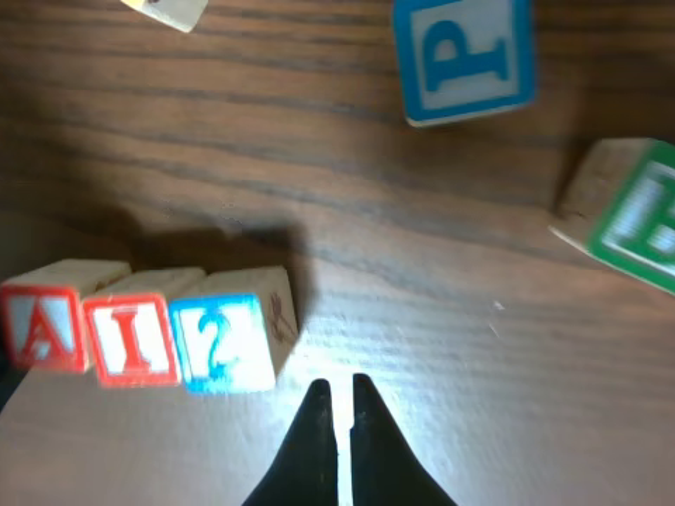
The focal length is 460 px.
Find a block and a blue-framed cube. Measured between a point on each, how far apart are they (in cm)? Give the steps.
Block: pixel (661, 212), depth: about 10.7 cm
Blue-framed cube: pixel (464, 42), depth: about 10.6 cm
Gap in the image plane: about 6.1 cm
Depth gap = 10.7 - 10.6 = 0.1 cm
Distance = sqrt(gap in the image plane^2 + depth gap^2) = sqrt(6.1^2 + 0.1^2) = 6.1 cm
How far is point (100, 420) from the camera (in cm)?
18.9
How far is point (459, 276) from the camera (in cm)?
14.9
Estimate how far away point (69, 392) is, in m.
0.19
